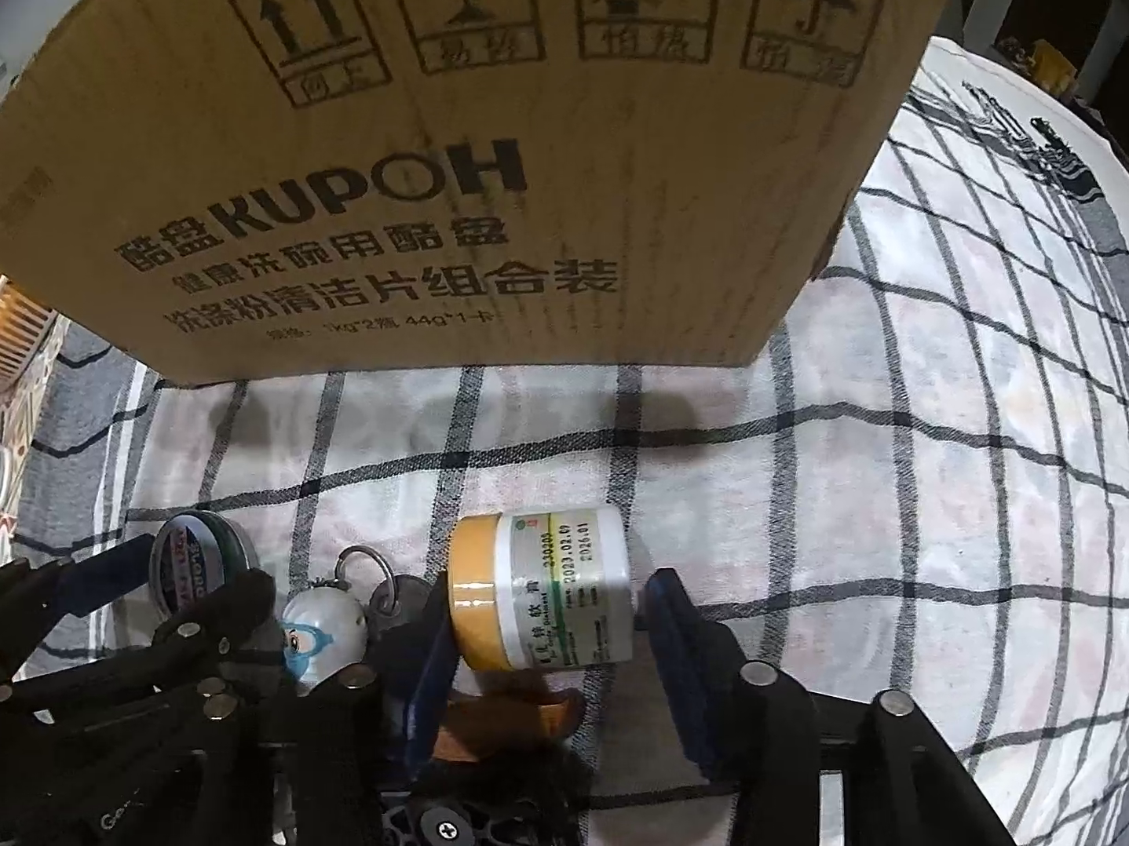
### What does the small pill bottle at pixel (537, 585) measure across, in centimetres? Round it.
~4 cm

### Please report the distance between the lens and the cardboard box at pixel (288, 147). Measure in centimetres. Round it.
~6 cm

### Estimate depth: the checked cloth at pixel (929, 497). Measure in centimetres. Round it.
~13 cm

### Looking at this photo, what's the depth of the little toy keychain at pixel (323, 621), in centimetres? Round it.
~11 cm

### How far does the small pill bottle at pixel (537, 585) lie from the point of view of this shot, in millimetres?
~99 mm

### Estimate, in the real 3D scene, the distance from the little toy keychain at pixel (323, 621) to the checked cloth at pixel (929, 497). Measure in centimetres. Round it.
~19 cm

